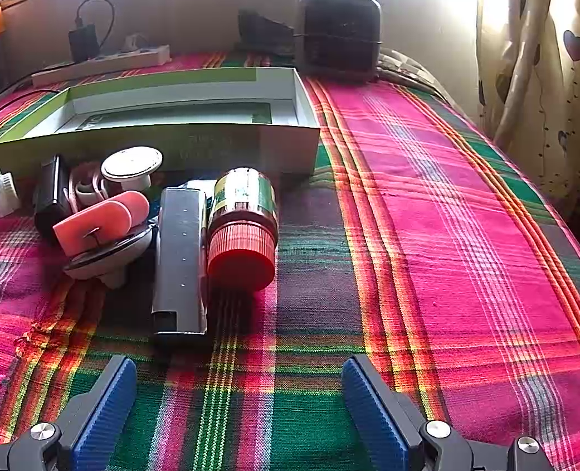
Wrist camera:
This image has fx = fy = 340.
**Question:** How far from the camera would you say the surface at (417, 91) is?
(a) 31.7 cm
(b) 73.1 cm
(c) 48.2 cm
(d) 111.0 cm
**Answer:** c

**Question:** What's the depth to the surface at (146, 379)?
(a) 10.9 cm
(b) 23.9 cm
**Answer:** a

**Question:** How far into the scene is the surface at (506, 300), counting from the camera?
(a) 28.7 cm
(b) 15.9 cm
**Answer:** b

**Question:** The surface at (443, 241) or the surface at (5, 113), which one's closer?
(a) the surface at (443, 241)
(b) the surface at (5, 113)
**Answer:** a

**Question:** Find the distance between the surface at (486, 310) and the camera.
(a) 63.2 cm
(b) 39.3 cm
(c) 24.4 cm
(d) 15.2 cm
**Answer:** d

**Question:** How far away from the viewer does the surface at (142, 289) sit?
(a) 14.1 cm
(b) 29.2 cm
**Answer:** a

**Question:** What is the true 3D distance from the surface at (506, 300) to the surface at (417, 91)?
(a) 72.1 cm
(b) 42.3 cm
**Answer:** b

**Question:** Checking: how far is the surface at (142, 289) from the surface at (146, 379)?
(a) 2.9 cm
(b) 7.2 cm
(c) 4.5 cm
(d) 11.3 cm
**Answer:** c

